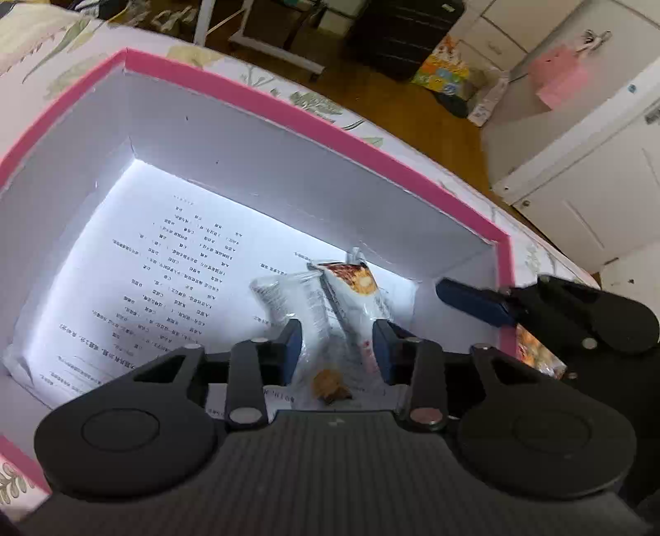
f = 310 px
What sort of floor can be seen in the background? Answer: The floor is brown and looks like wood.
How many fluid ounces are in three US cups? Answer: 24 fluid ounces
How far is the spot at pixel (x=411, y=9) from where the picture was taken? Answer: approximately 920 mm
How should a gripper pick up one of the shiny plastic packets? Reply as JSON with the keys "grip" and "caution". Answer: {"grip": "pinch it gently across the middle or by a sealed end", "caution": "avoid squeezing hard, as the packet could burst or its contents could be crushed"}
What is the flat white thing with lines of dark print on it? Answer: It is a printed sheet of paper.
